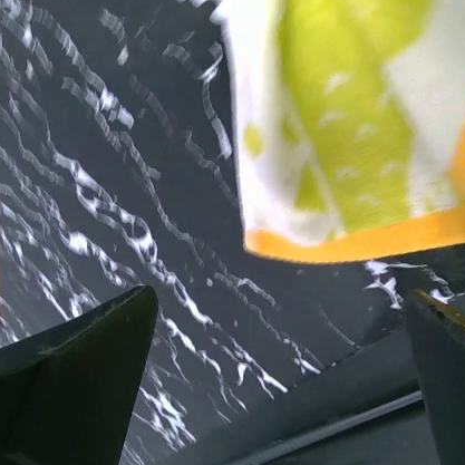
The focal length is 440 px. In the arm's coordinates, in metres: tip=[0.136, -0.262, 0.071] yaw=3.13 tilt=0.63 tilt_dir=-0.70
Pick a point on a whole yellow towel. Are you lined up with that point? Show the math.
Whole yellow towel: at (384, 87)
Spot straight below the gripper: (345, 239)
Error right in the picture ≈ 0.011 m
Error up in the picture ≈ 0.065 m
Picture right, in the arm's axes = (cos(yaw), sin(yaw)) = (cos(3.13), sin(3.13)) = (-1.000, 0.012)
Picture up, in the arm's axes = (-sin(yaw), cos(yaw)) = (-0.012, -1.000)
Move = error right * picture right + error up * picture up = 0.011 * (-1.000, 0.012) + 0.065 * (-0.012, -1.000) = (-0.012, -0.065) m
Target = tip + move = (0.136, -0.262) + (-0.012, -0.065) = (0.124, -0.327) m
Distance to move = sqrt((-0.012)^2 + (-0.065)^2) = 0.066 m
Lined up (within 0.02 m)? 0.066 >= 0.02, so no
